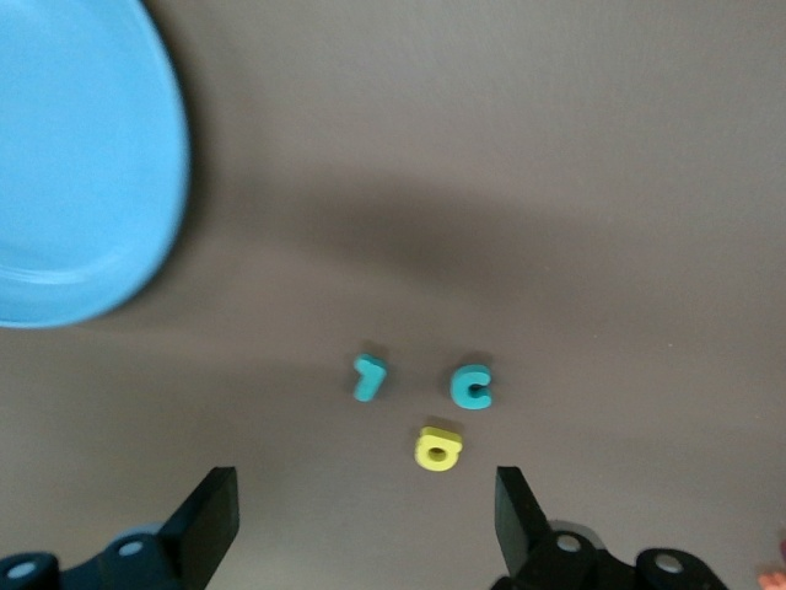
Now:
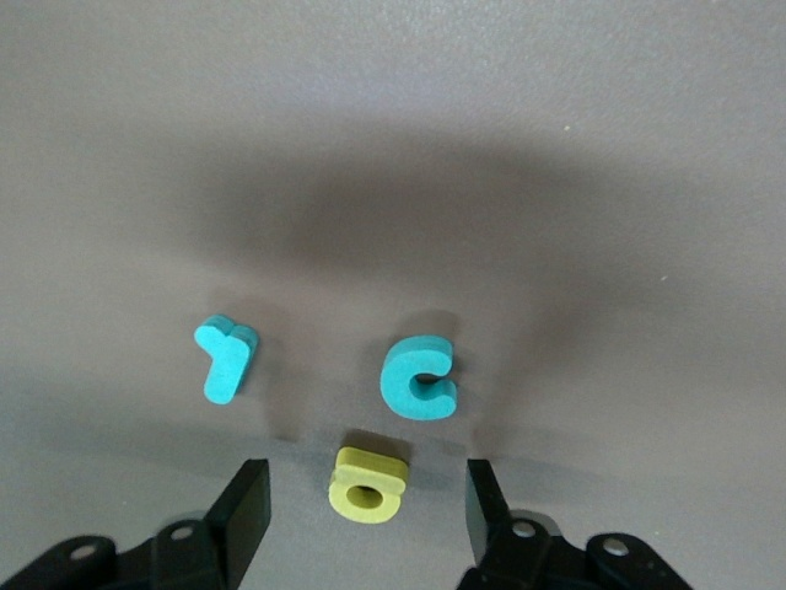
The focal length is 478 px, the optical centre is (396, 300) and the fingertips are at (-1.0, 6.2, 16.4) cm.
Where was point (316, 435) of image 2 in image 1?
[411, 419]
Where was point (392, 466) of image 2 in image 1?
[453, 436]
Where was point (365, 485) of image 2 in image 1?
[437, 447]
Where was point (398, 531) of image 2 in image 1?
[454, 476]
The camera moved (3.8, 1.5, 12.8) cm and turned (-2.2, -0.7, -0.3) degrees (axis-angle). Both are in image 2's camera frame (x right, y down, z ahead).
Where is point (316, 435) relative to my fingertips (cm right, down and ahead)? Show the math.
In image 1: (411, 419)
Lens distortion: small
With the camera's turn undone = (411, 419) rotated by (2.2, 0.7, 0.3) degrees = (416, 400)
Parallax in x = 416 - 316 = 100 px
Pixels from centre = 416 - 396 = 20 px
Depth = (focal length * move right - pixels from centre * move ahead) / parallax = (478 * 3.8 - 20 * 12.8) / 100 = (1816.4 - 256) / 100 = 1560.4 / 100 = 15.6 cm
Right of the camera = (x - centre x) * depth / focal length = (316 - 396) * 15.6 / 478 = -2.6 cm
Down from the camera = (y - centre y) * depth / focal length = (435 - 300) * 15.6 / 478 = 4.4 cm
Offset = (right, down, depth) - fingertips = (-2.6, 4.4, 15.6) - (-1.0, 6.2, 16.4) = (-1.6, -1.8, -0.8) cm
Would closing now pinch that exact spot? no
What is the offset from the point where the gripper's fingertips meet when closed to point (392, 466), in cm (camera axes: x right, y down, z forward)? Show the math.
In image 1: (453, 436)
Lens distortion: small
With the camera's turn undone = (453, 436) rotated by (2.2, 0.7, 0.3) degrees = (458, 417)
Parallax in x = 458 - 392 = 66 px
Pixels from centre = 458 - 396 = 62 px
Depth = (focal length * move right - pixels from centre * move ahead) / parallax = (478 * 3.8 - 62 * 12.8) / 66 = (1816.4 - 793.6) / 66 = 1022.8 / 66 = 15.5 cm
Right of the camera = (x - centre x) * depth / focal length = (392 - 396) * 15.5 / 478 = -0.1 cm
Down from the camera = (y - centre y) * depth / focal length = (466 - 300) * 15.5 / 478 = 5.4 cm
Offset = (right, down, depth) - fingertips = (-0.1, 5.4, 15.5) - (-1.0, 6.2, 16.4) = (0.9, -0.8, -0.9) cm
Would closing now pinch that exact spot? yes
